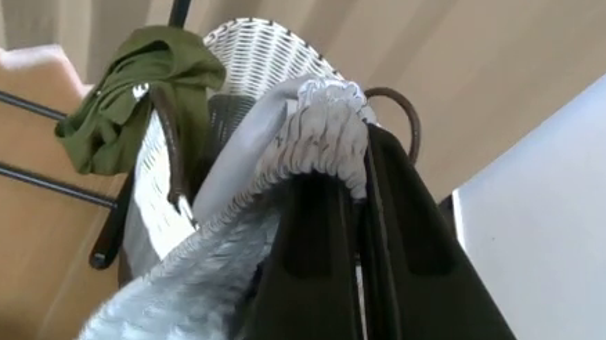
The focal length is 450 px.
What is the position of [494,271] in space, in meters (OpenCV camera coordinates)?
(0.430, 0.228, 0.999)

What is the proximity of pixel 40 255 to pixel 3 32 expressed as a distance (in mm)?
495

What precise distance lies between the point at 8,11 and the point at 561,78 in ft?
3.676

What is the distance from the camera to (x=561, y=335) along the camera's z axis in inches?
32.30

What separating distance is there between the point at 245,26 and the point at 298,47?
9.0 cm

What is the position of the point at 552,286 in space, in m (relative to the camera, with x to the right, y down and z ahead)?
(0.487, 0.228, 0.861)

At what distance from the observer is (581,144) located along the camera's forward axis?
85.8 centimetres

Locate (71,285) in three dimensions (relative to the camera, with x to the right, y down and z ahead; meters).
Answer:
(-0.402, 0.201, 0.793)

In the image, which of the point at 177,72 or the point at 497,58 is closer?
the point at 177,72

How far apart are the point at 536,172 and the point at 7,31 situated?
3.826 feet

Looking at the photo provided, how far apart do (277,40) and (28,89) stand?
1.855 feet

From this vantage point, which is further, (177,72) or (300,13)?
(300,13)

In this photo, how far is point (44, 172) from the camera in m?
0.858

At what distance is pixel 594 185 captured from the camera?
82.3 cm

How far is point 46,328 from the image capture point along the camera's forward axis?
2.464 feet

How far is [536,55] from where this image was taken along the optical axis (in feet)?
2.617

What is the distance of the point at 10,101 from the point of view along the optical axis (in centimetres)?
89.2

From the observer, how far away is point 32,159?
0.860m

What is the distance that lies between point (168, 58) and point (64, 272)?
0.509m

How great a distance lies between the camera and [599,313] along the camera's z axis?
2.515 ft
